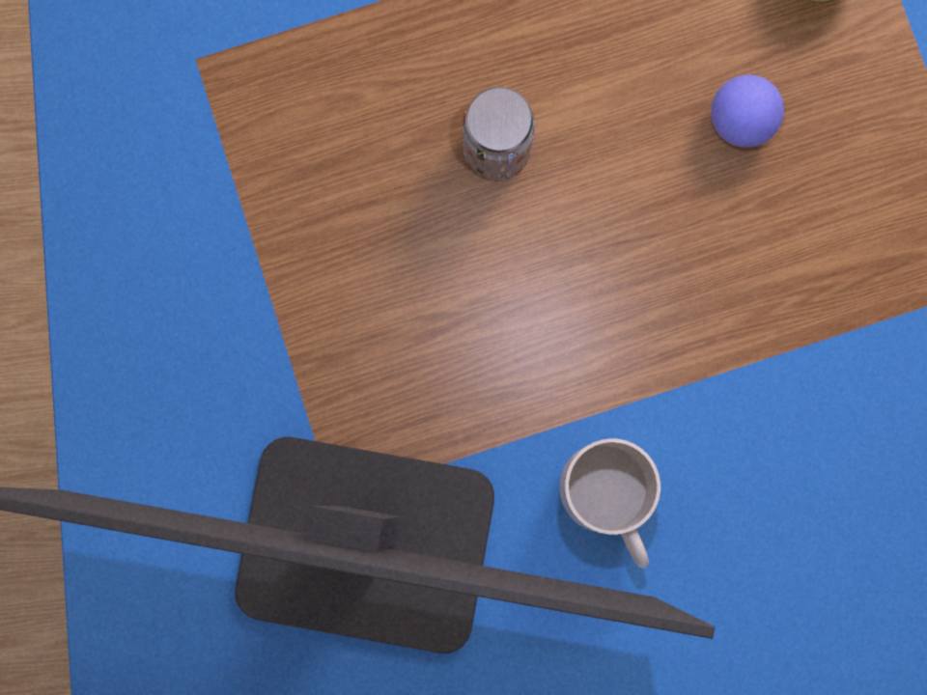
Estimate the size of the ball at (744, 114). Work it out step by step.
Real size ≈ 6.5 cm
Edges: (731, 143), (763, 78)
Size in pixels = sqrt((763 - 731)^2 + (143 - 78)^2) = 72 px
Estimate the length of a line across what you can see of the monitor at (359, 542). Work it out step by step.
Real size ≈ 16.9 cm
Edges: (343, 635), (376, 452)
Size in pixels = sqrt((376 - 343)^2 + (635 - 452)^2) = 186 px
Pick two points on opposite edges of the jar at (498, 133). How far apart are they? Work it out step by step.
Real size ≈ 6.2 cm
Edges: (463, 133), (533, 133)
Size in pixels = 533 - 463 = 70 px
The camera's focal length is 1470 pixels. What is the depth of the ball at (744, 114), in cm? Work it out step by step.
Distance = focal length * real size / size in pixels = 1470 * 6.5 / 72 = 132.7 cm
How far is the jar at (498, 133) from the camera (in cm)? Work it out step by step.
Distance = focal length * real size / size in pixels = 1470 * 6.2 / 70 = 130.2 cm
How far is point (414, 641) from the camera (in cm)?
134.1
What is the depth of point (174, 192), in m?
1.398
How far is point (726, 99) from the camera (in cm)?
134.6
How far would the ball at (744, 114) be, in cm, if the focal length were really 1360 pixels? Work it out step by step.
Distance = focal length * real size / size in pixels = 1360 * 6.5 / 72 = 122.8 cm
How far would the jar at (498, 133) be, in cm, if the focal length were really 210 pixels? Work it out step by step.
Distance = focal length * real size / size in pixels = 210 * 6.2 / 70 = 18.6 cm
